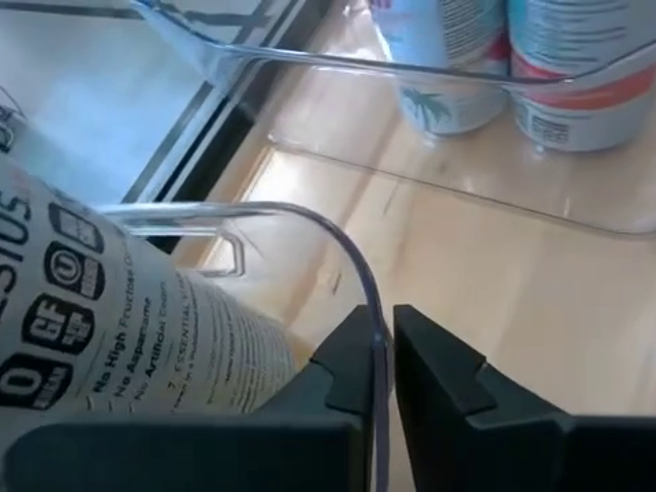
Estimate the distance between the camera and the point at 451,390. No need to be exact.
64 mm
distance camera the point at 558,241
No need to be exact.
173 mm
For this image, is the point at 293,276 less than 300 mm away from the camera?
yep
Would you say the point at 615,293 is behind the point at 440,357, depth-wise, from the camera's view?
yep
